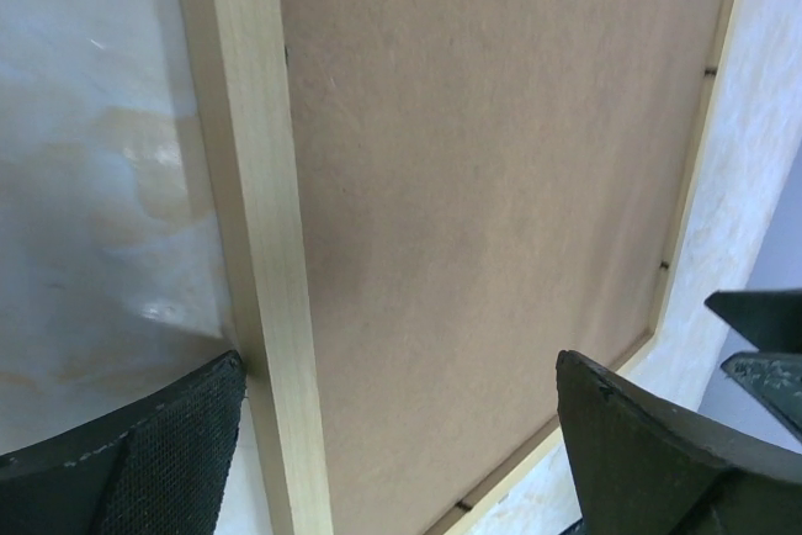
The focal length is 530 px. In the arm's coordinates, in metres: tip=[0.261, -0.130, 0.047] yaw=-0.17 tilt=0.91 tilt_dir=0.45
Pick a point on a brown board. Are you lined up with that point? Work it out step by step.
Brown board: at (494, 114)
Going straight down, the gripper lands at: (328, 330)
Error right in the image ≈ 0.082 m
Error up in the image ≈ 0.063 m
Image right, in the arm's axes = (cos(yaw), sin(yaw)) = (cos(-0.17), sin(-0.17)) = (0.986, -0.169)
Image up, in the arm's axes = (-sin(yaw), cos(yaw)) = (0.169, 0.986)
Move = error right · image right + error up · image up = 0.082 · (0.986, -0.169) + 0.063 · (0.169, 0.986) = (0.091, 0.048) m
New position = tip + move = (0.261, -0.130) + (0.091, 0.048) = (0.352, -0.082) m
Length of the move = √(0.091² + 0.048²) = 0.103 m
Lined up (within 0.02 m)? 0.103 ≥ 0.02, so no
